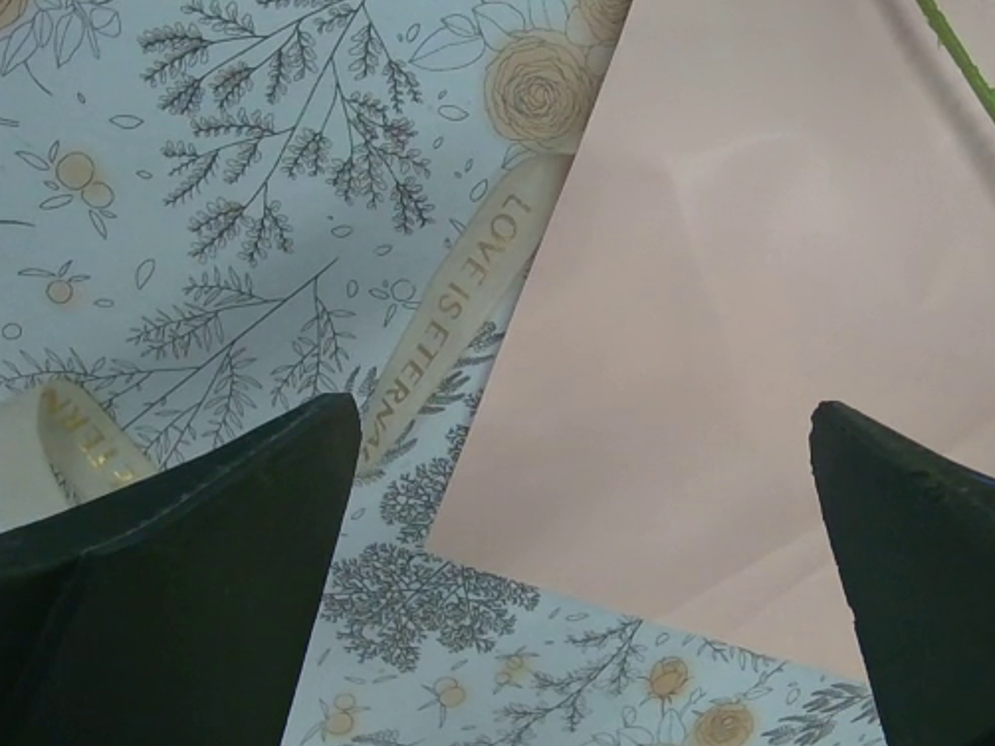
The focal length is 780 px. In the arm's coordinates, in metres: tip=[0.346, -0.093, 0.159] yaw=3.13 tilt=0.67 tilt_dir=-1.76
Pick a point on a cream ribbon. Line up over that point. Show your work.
Cream ribbon: pixel (496, 245)
Going straight down, the gripper lands at: (534, 288)
Offset right in the image ~ -0.014 m
Offset up in the image ~ 0.015 m
Image right, in the arm's axes = (cos(yaw), sin(yaw)) = (cos(3.13), sin(3.13)) = (-1.000, 0.012)
Image up, in the arm's axes = (-sin(yaw), cos(yaw)) = (-0.012, -1.000)
Move = offset right * image right + offset up * image up = -0.014 * (-1.000, 0.012) + 0.015 * (-0.012, -1.000) = (0.014, -0.015) m
New position = tip + move = (0.346, -0.093) + (0.014, -0.015) = (0.360, -0.108) m
Length of the move = sqrt(0.014**2 + (-0.015)**2) = 0.021 m
Lined up before moving (within 0.02 m)? 0.021 >= 0.02, so no
